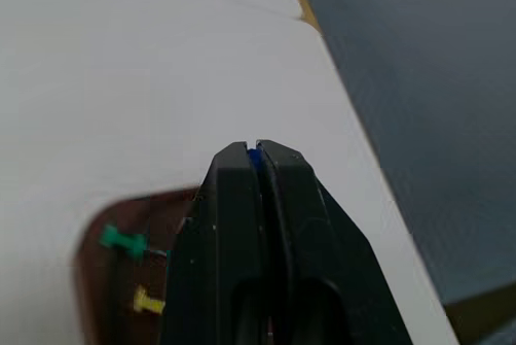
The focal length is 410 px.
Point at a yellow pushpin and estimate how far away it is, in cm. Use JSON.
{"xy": [146, 301], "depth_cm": 13.7}
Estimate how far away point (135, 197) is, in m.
0.16
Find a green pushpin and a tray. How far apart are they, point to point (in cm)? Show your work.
Green pushpin: at (122, 240), depth ≈ 14.2 cm
Tray: at (109, 283), depth ≈ 13.4 cm
Gap in the image plane ≈ 1.2 cm
Depth gap = 14.2 − 13.4 = 0.8 cm
Distance = √(gap in the image plane² + depth gap²) = √(1.2² + 0.8²) = 1.4 cm
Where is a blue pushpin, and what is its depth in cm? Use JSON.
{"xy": [252, 152], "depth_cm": 8.7}
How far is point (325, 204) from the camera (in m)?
0.07
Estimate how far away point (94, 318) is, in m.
0.13
